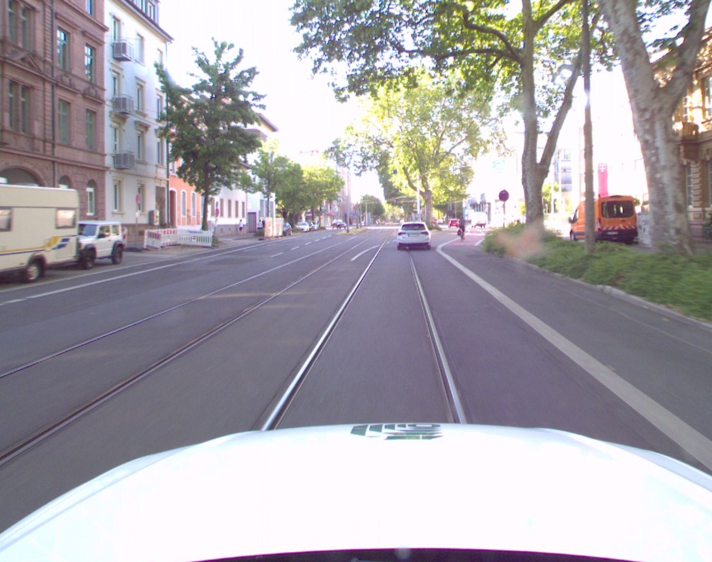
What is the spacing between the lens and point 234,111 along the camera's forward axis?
115 ft

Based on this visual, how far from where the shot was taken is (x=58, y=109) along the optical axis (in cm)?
2831

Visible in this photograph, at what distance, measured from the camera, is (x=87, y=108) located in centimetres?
3053

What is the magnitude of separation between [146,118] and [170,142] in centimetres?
294

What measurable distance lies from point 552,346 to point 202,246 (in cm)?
3120

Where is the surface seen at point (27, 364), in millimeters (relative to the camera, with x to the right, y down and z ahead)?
(-3566, 860, 6376)

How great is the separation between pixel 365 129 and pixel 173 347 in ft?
192

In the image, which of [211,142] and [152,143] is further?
[152,143]

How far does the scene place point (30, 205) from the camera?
16.0 meters

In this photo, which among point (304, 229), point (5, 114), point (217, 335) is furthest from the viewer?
point (304, 229)

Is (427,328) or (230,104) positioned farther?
(230,104)

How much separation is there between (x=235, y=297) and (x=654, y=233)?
8.40 m

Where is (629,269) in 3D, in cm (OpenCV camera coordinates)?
(536, -24, 1045)

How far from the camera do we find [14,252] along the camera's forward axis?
15.7 m

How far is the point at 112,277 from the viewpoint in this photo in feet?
56.2

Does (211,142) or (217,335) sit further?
(211,142)

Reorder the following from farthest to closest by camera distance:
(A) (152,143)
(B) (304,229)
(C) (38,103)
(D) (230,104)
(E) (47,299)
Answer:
(B) (304,229)
(A) (152,143)
(D) (230,104)
(C) (38,103)
(E) (47,299)

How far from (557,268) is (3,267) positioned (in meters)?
14.9

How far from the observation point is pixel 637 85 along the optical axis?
32.9 ft

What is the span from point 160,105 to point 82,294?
3158cm

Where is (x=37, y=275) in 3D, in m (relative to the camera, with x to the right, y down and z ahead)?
(-9.35, -0.26, 16.87)

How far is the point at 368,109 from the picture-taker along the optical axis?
5779cm

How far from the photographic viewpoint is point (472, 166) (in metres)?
64.0
